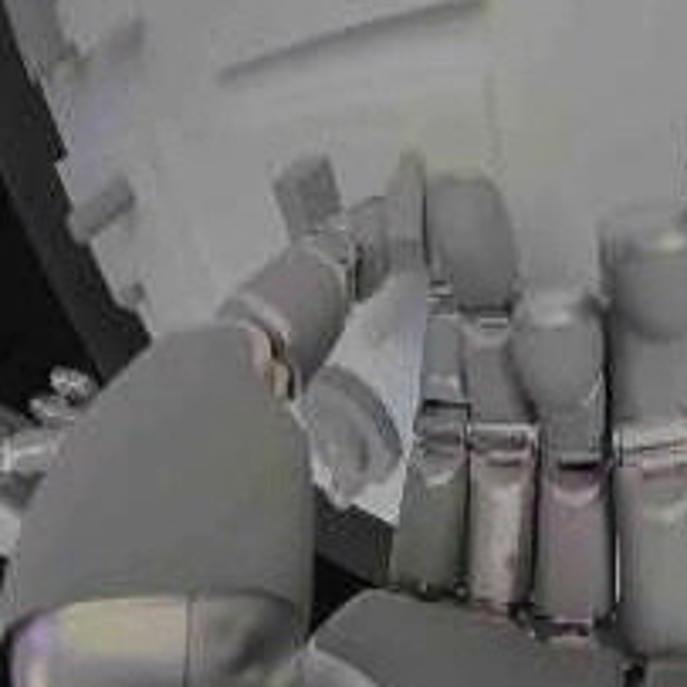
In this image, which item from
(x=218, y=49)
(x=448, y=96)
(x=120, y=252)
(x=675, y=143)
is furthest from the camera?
(x=120, y=252)

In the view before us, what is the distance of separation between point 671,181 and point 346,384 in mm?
152

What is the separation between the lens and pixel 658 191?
9.6 centimetres

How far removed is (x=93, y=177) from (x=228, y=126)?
0.495ft

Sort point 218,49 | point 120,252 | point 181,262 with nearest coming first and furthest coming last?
point 218,49 → point 181,262 → point 120,252

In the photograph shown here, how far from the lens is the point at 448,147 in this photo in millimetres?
119

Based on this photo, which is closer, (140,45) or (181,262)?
(140,45)

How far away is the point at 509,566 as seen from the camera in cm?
9.0

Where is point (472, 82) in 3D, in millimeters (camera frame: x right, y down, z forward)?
(32, -54, 107)

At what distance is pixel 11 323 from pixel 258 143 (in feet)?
3.300

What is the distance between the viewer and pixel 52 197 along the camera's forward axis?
1.277 feet

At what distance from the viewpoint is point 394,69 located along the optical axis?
0.124 metres

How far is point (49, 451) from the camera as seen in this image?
0.223m

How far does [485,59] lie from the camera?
0.352ft

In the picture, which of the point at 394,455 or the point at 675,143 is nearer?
the point at 675,143

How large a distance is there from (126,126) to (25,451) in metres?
0.155

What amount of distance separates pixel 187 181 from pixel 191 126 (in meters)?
0.027

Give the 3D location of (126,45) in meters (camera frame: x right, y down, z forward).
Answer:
(-0.108, -0.116, 0.193)

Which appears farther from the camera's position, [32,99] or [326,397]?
[32,99]

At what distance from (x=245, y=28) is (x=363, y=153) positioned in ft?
0.180

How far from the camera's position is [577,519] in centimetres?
8.0

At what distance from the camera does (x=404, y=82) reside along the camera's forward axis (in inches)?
4.71

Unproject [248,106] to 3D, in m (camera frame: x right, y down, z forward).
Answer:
(-0.037, -0.073, 0.166)
